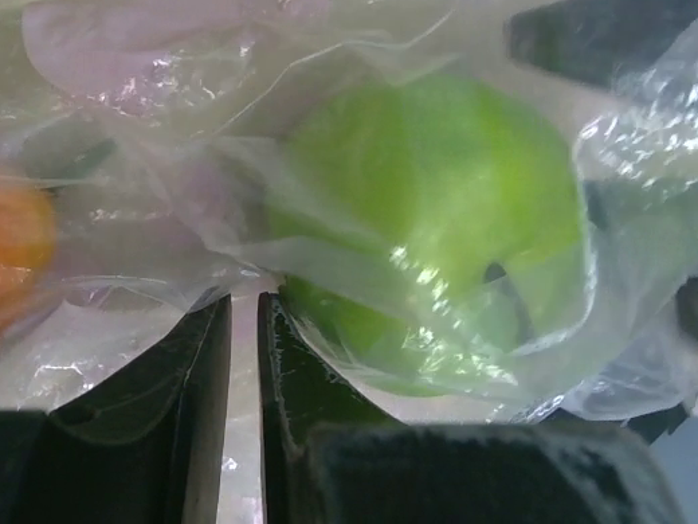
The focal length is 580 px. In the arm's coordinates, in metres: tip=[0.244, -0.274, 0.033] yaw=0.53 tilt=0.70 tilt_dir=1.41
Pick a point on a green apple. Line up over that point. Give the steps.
Green apple: at (430, 163)
Spot straight below the gripper: (243, 300)
Error right in the picture ≈ 0.036 m
Error up in the picture ≈ 0.038 m
Picture right, in the arm's axes = (cos(yaw), sin(yaw)) = (cos(0.53), sin(0.53)) = (0.863, 0.506)
Picture up, in the arm's axes = (-sin(yaw), cos(yaw)) = (-0.506, 0.863)
Move = error right · picture right + error up · picture up = 0.036 · (0.863, 0.506) + 0.038 · (-0.506, 0.863) = (0.012, 0.051) m
New position = tip + move = (0.244, -0.274) + (0.012, 0.051) = (0.256, -0.223) m
Length of the move = √(0.012² + 0.051²) = 0.052 m
Lined up before moving (within 0.02 m)? 0.052 ≥ 0.02, so no
